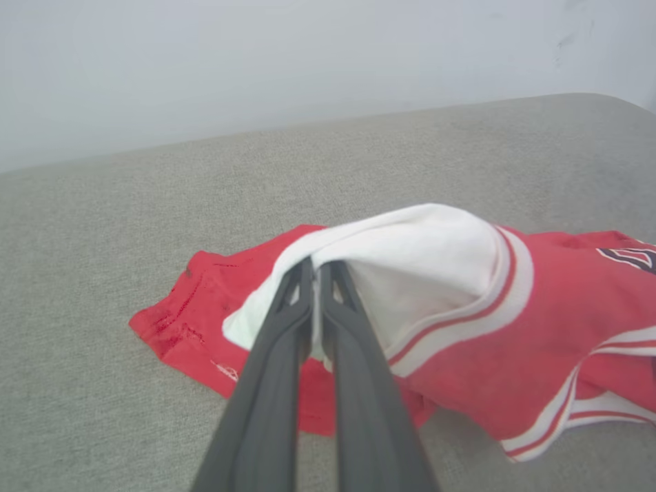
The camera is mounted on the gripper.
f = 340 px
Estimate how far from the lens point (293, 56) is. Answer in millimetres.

Seen from the camera, point (293, 56) lies at a depth of 541 millimetres.

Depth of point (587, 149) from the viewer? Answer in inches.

From the viewpoint of this photo, point (587, 149) is 16 inches away.

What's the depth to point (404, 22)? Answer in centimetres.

The camera is separated from point (404, 22) by 55 centimetres.

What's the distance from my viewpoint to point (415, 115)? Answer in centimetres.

From the lens, point (415, 115) is about 46 centimetres away.

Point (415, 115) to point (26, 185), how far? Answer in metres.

In the real scene, point (415, 115) and point (26, 185) are separated by 0.47 metres, point to point.

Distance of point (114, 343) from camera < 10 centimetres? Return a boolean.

false

